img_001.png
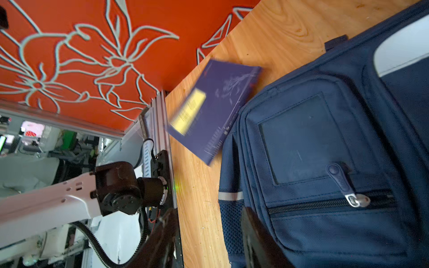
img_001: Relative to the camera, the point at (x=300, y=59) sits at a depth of 25.4cm.
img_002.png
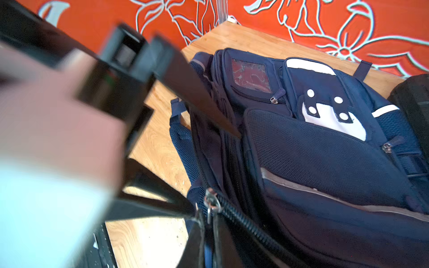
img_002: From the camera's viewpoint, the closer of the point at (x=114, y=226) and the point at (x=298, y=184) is the point at (x=298, y=184).
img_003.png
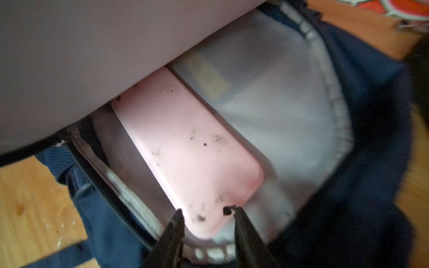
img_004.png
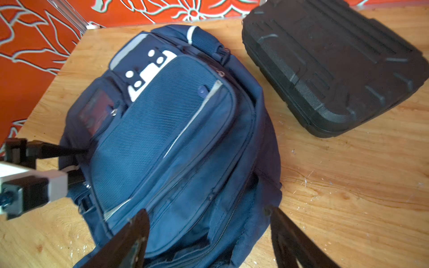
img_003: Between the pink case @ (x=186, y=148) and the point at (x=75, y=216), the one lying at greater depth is the point at (x=75, y=216).
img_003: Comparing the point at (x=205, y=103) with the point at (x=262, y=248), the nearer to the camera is the point at (x=262, y=248).
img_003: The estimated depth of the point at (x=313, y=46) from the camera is 17.6cm.
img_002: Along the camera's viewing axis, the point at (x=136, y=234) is 28.7cm out.
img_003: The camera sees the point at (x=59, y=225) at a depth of 20.9cm.
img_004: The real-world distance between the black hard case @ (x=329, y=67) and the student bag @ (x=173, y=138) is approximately 22.3cm.
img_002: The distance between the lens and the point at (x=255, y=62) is 28.4cm.
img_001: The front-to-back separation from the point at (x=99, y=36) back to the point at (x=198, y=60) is 11.7cm.
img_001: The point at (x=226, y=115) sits 27.5cm from the camera.
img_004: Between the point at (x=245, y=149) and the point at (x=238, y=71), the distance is 13.2cm.
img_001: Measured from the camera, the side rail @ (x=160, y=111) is 50.6cm away.
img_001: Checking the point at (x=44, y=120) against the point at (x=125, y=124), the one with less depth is the point at (x=44, y=120).
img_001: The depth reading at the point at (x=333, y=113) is 16.1cm.
